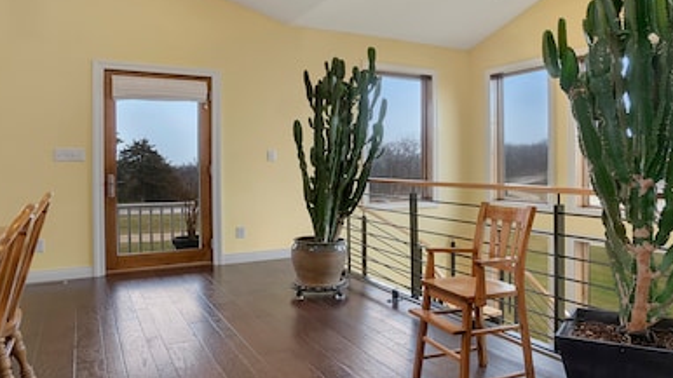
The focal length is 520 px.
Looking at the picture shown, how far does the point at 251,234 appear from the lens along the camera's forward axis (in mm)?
5423

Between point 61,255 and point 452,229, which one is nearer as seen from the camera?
point 61,255

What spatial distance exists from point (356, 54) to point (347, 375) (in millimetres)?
4030

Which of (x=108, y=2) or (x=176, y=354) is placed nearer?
(x=176, y=354)

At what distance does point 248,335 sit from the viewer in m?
3.17

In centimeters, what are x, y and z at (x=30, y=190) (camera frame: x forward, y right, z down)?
(471, -256, 0)

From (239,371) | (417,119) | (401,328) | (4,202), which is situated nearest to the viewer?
(239,371)

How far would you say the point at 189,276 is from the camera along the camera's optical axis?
4800 mm

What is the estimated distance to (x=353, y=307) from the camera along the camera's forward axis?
3680 mm

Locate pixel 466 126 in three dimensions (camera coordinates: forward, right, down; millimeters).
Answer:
(6484, 1683, -810)

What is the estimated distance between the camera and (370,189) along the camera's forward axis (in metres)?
6.09

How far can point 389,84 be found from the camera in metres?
6.12

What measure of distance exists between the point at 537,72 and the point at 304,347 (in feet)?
14.0

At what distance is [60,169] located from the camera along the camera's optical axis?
4776 millimetres

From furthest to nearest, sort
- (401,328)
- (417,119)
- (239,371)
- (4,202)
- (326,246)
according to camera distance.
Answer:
(417,119)
(4,202)
(326,246)
(401,328)
(239,371)

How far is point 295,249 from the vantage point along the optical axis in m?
4.03

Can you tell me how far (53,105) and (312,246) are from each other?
2.64 meters

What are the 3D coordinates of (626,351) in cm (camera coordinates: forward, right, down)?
(167, 97, 54)

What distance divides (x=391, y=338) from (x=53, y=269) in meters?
3.24

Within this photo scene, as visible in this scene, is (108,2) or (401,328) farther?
(108,2)

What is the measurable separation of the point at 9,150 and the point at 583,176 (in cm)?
529

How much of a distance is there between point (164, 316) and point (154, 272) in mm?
1457

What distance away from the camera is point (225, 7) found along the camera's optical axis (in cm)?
521
